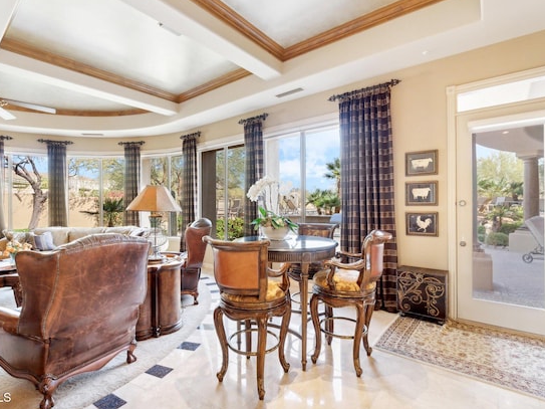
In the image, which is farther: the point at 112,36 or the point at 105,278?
the point at 112,36

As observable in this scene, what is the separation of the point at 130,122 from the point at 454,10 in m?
5.86

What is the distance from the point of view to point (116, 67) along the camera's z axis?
161 inches

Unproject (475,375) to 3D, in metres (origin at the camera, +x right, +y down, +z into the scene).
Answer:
(1.50, 1.27, 2.23)

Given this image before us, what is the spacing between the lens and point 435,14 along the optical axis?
9.23 feet

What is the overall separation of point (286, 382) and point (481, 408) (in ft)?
4.05

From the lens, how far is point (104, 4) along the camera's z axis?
2.70 metres

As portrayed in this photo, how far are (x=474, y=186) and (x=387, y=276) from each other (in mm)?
1365

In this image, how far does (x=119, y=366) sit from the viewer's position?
2.28 meters

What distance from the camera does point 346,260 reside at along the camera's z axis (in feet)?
12.1

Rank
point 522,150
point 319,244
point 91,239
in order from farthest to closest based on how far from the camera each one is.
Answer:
point 522,150
point 319,244
point 91,239

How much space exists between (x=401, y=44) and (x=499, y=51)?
3.22 feet

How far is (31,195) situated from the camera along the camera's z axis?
6681mm

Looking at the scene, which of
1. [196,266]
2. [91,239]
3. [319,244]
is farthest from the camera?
[196,266]

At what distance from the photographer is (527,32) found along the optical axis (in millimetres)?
2849

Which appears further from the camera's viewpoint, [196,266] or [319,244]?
[196,266]

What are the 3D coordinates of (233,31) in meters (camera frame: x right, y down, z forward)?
(-0.42, -1.85, 3.07)

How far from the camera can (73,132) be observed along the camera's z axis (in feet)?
20.5

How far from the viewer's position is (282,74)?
390cm

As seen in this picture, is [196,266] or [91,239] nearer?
[91,239]

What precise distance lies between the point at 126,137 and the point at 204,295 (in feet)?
15.8

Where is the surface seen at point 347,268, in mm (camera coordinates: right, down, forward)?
(556, 477, 2179)

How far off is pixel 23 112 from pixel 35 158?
4.10ft
